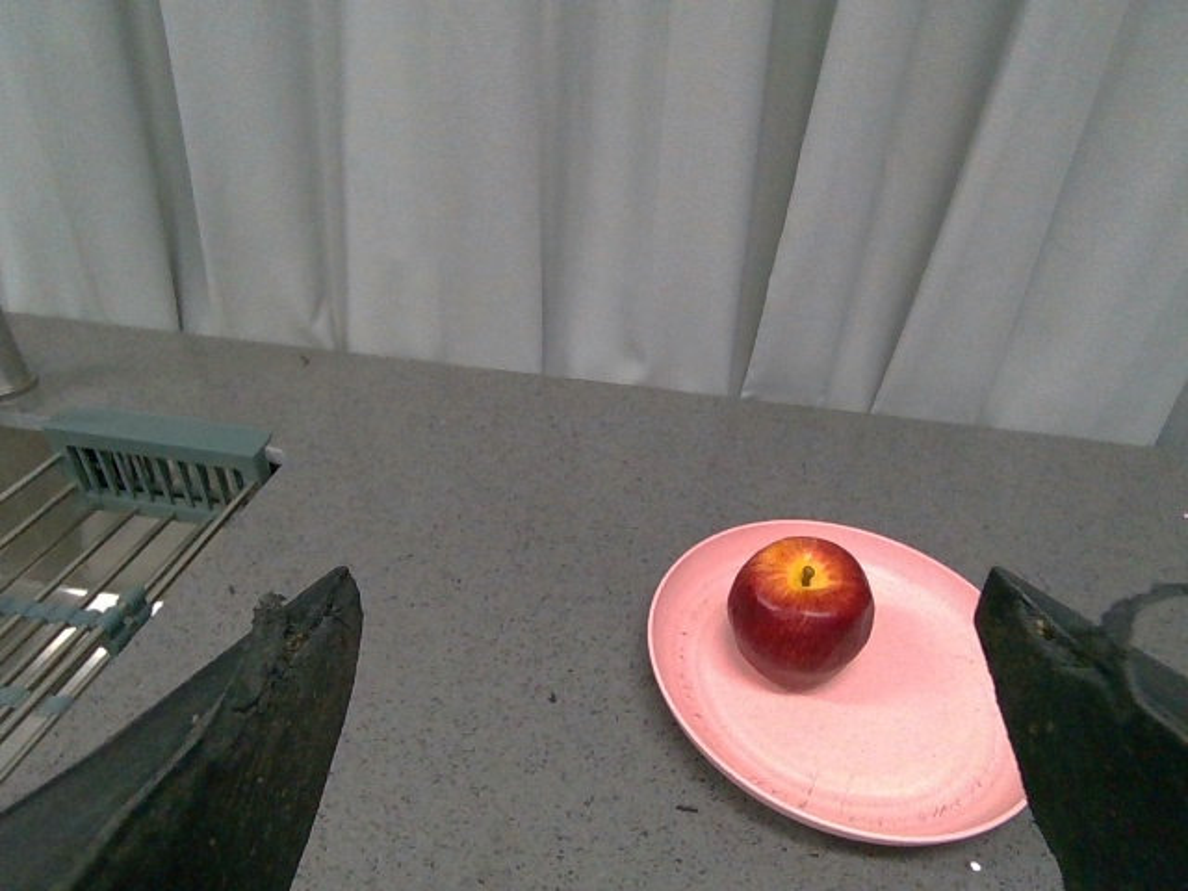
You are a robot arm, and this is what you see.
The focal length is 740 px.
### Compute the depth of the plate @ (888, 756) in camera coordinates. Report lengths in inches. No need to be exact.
16 inches.

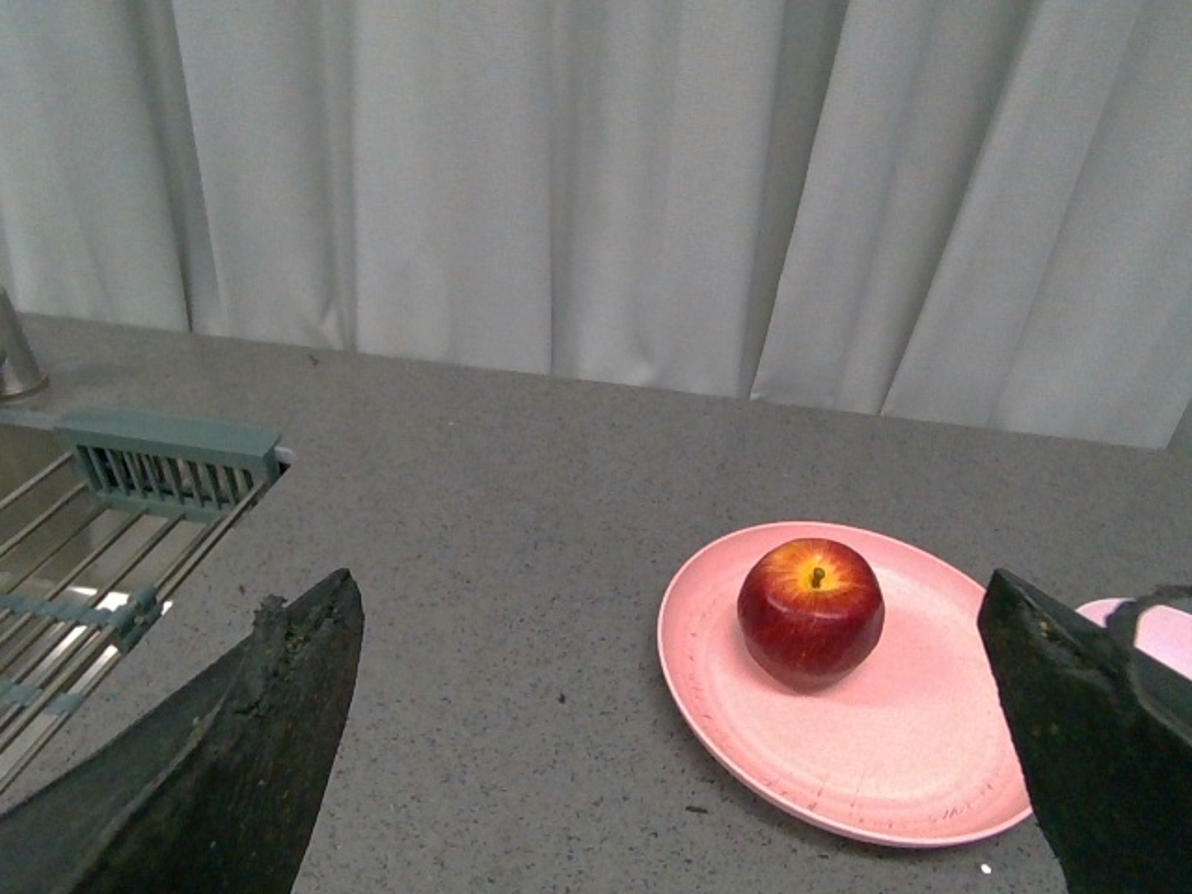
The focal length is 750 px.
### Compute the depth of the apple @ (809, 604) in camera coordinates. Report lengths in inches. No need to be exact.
16 inches.

